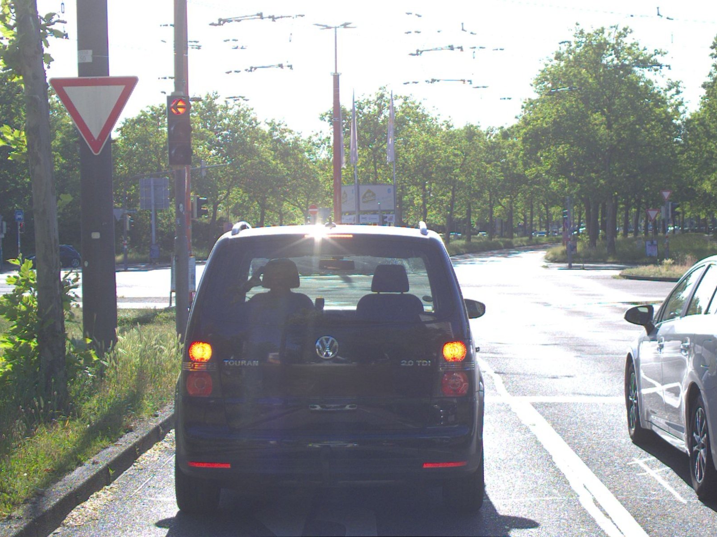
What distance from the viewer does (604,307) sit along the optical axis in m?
37.1

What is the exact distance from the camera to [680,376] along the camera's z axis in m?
10.0

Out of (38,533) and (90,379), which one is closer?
(38,533)

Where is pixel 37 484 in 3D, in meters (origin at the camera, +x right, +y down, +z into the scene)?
(-1.83, 1.23, 8.80)

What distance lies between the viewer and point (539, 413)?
13.7 metres

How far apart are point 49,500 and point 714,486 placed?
3.83m

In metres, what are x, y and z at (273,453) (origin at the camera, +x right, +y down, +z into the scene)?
(-0.45, 0.96, 8.06)

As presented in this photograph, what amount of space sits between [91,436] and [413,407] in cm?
342

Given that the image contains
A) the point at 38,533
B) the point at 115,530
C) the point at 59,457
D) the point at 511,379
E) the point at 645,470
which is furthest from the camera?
the point at 511,379

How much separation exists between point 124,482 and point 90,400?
99.2 inches

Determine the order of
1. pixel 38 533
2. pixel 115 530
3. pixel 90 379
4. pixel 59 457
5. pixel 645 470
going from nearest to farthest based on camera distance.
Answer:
pixel 38 533
pixel 115 530
pixel 59 457
pixel 645 470
pixel 90 379

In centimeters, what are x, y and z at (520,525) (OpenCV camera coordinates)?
(89, 141, 844)

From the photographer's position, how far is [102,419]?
39.5ft

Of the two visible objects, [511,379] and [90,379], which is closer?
[90,379]

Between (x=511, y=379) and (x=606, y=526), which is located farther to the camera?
(x=511, y=379)

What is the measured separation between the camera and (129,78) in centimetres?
1453

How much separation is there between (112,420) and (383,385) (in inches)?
162

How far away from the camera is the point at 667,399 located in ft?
34.5

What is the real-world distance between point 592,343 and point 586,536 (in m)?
16.5

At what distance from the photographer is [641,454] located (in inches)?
438

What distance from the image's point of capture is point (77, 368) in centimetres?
1271

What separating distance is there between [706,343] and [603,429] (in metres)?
3.59

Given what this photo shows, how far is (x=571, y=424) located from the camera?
42.7 feet
